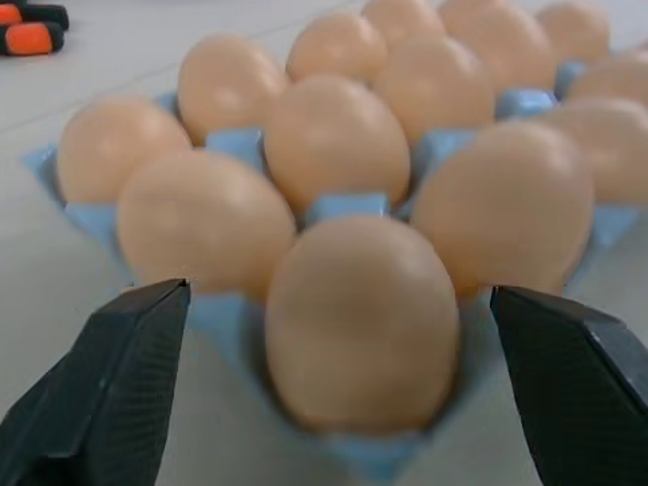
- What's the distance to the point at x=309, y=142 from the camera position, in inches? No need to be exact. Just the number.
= 6
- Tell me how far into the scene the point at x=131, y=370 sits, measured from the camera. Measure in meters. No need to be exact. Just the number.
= 0.07
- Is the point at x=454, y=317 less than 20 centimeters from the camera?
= yes
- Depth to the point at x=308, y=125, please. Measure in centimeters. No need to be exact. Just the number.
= 14
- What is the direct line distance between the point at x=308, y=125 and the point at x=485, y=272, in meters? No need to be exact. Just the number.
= 0.06
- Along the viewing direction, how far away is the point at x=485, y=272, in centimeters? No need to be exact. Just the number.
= 11
